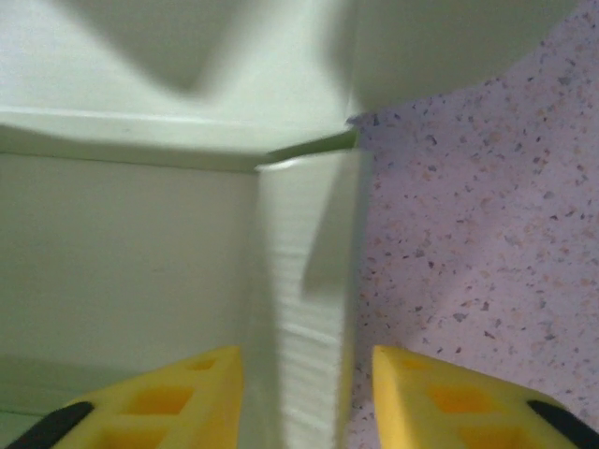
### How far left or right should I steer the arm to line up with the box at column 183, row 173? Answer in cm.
left: 4.7 cm

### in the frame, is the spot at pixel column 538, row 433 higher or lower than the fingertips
lower

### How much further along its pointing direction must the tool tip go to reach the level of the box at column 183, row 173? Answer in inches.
2.7 in

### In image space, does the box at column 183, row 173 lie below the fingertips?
no

